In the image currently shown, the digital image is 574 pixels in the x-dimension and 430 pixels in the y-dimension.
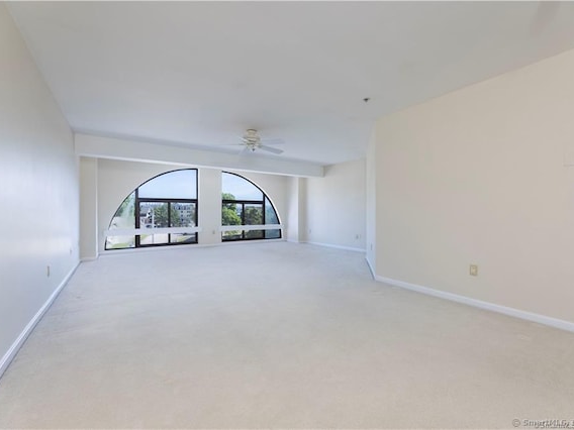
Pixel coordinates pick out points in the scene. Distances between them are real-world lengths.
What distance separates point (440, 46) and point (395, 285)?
2872 mm

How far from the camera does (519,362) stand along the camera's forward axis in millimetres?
1902

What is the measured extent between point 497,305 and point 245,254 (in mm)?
4992

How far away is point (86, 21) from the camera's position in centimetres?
216

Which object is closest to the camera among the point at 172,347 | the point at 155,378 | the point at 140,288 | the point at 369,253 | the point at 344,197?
the point at 155,378

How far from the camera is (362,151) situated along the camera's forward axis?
21.4 feet

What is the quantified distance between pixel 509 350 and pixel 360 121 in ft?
11.3

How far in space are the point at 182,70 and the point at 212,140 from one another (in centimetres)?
279

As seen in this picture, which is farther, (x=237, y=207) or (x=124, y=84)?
(x=237, y=207)

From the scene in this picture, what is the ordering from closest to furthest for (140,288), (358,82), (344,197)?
(358,82)
(140,288)
(344,197)

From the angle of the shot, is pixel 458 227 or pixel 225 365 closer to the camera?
pixel 225 365

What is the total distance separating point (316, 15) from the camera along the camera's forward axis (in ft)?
6.68

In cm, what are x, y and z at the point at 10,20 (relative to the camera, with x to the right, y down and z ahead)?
(-199, -140, 209)

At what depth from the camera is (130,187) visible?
7.20 metres

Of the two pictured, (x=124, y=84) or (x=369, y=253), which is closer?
(x=124, y=84)

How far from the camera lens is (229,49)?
252 centimetres

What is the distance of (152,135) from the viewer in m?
5.34

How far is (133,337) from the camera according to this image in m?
2.36

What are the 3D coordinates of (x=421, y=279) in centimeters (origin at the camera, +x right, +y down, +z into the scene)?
(175, 83, 360)

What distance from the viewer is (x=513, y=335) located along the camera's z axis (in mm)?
2320

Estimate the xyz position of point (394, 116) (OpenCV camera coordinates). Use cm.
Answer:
(153, -140, 395)

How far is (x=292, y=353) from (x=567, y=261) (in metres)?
2.56

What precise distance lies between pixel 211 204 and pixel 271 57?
6165mm
